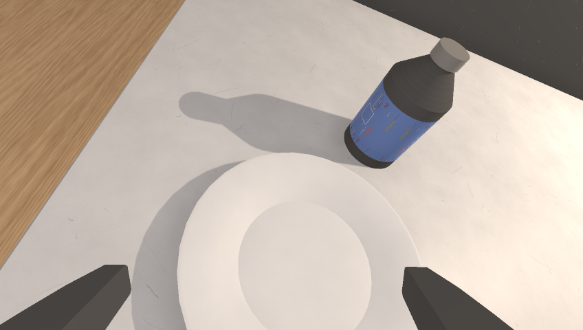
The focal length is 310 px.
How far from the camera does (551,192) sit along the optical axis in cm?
45.3

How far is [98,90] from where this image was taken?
3.447 feet

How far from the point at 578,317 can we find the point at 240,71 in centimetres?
46.9

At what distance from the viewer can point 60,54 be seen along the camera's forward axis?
3.535ft

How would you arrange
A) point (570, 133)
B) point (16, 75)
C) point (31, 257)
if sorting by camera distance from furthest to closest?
point (16, 75) > point (570, 133) > point (31, 257)

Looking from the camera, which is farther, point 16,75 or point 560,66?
point 16,75

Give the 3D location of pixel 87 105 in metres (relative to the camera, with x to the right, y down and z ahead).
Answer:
(-0.662, -0.193, 1.006)

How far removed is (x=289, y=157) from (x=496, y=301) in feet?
0.84

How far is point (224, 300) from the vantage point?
0.22m

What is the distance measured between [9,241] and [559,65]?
1.28 metres

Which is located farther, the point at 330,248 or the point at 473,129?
the point at 473,129

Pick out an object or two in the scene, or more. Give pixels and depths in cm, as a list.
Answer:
- plate (294,251): 26.7 cm
- bottle (405,105): 28.6 cm

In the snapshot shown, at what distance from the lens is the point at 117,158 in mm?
265

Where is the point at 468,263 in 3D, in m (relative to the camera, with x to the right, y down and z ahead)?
(0.188, 0.105, 0.329)

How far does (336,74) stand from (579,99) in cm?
62.8

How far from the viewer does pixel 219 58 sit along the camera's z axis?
1.229 feet

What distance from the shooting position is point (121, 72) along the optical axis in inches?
44.19

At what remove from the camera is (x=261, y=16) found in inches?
17.84
